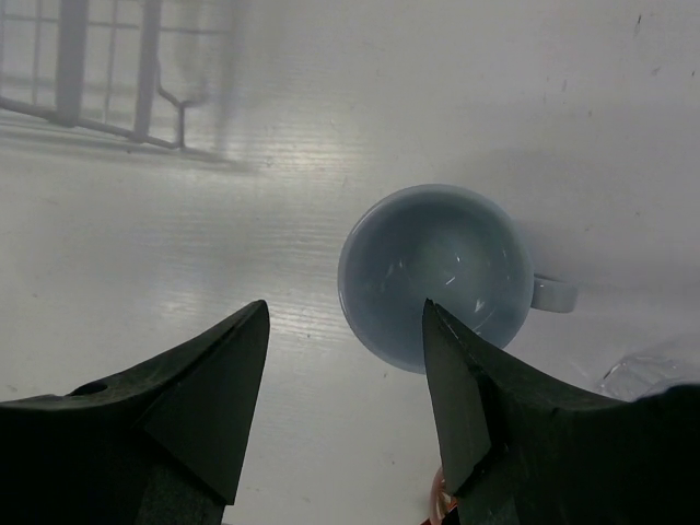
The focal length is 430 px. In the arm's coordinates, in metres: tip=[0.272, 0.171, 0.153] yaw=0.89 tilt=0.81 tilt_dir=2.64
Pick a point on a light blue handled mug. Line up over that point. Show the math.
Light blue handled mug: pixel (439, 243)
Where the gripper would land: (375, 285)
Gap right in the picture ≈ 0.031 m
Gap up in the picture ≈ 0.019 m
Picture right, in the arm's axes = (cos(yaw), sin(yaw)) = (cos(0.89), sin(0.89)) = (0.629, 0.777)
Picture up, in the arm's axes = (-sin(yaw), cos(yaw)) = (-0.777, 0.629)
Move = gap right · picture right + gap up · picture up = 0.031 · (0.629, 0.777) + 0.019 · (-0.777, 0.629) = (0.005, 0.036) m
Target = tip + move = (0.272, 0.171) + (0.005, 0.036) = (0.277, 0.207) m
Length of the move = √(0.005² + 0.036²) = 0.036 m
Lined up to begin with (within 0.02 m)? 0.036 ≥ 0.02, so no
